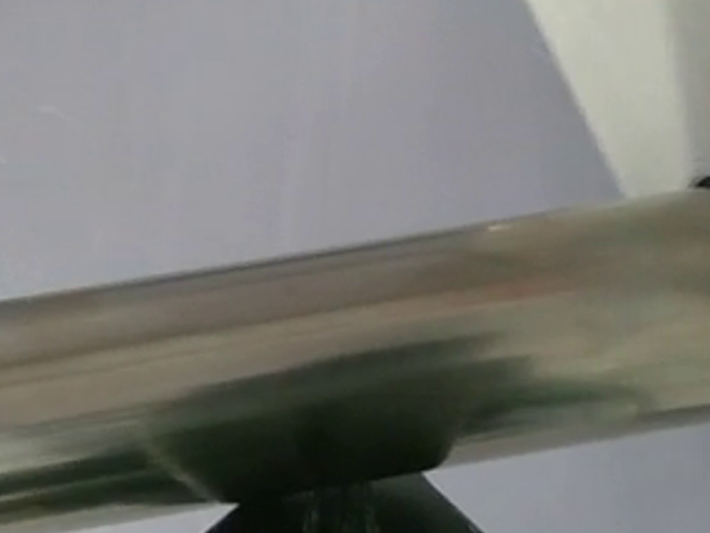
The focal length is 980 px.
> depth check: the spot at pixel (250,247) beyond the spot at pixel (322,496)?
yes
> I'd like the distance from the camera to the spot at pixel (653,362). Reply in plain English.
Depth: 9.0 centimeters.
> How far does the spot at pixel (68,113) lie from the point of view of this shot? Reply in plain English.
Close to 22.3 centimeters.
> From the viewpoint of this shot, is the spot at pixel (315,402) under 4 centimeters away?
no
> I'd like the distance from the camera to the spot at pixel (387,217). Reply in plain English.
It's roughly 22.3 centimeters from the lens.
